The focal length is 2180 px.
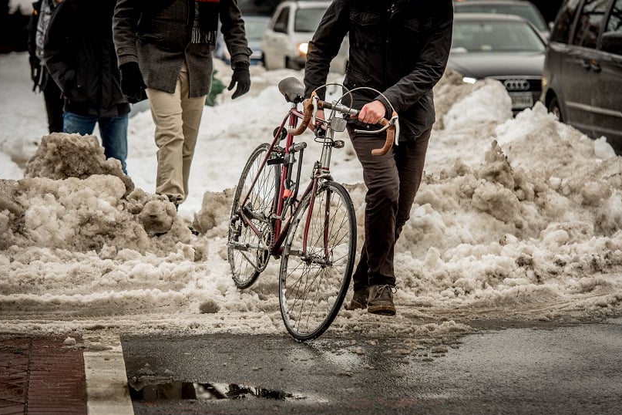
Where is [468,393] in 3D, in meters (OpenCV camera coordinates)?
(0.69, 0.81, 9.52)

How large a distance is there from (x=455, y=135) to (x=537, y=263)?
9.51 metres

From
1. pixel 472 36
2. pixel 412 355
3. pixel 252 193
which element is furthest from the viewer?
pixel 472 36

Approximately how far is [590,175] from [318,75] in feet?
21.2

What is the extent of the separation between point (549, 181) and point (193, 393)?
26.1 ft

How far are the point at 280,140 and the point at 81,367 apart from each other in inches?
124

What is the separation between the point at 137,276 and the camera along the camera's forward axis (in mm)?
12953

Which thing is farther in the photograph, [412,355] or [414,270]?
[414,270]

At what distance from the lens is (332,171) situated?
21.1 m

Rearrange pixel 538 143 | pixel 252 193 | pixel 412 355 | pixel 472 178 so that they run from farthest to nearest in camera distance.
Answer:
pixel 538 143
pixel 472 178
pixel 252 193
pixel 412 355

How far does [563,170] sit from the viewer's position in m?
18.9

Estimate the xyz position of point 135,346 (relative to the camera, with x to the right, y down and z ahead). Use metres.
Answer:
(-0.87, 0.69, 10.75)

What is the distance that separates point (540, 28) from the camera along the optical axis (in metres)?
41.7

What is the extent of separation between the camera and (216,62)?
4600 cm

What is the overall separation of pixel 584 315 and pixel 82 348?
3314 millimetres

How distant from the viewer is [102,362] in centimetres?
1009

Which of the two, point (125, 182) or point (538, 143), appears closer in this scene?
point (125, 182)

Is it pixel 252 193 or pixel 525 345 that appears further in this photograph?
pixel 252 193

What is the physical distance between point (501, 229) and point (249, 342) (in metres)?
4.77

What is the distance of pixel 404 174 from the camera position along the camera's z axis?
1238 cm

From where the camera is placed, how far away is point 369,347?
11.0 m

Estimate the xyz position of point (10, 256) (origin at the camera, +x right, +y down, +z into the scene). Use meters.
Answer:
(-1.81, 0.30, 13.13)

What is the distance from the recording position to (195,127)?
15921 millimetres
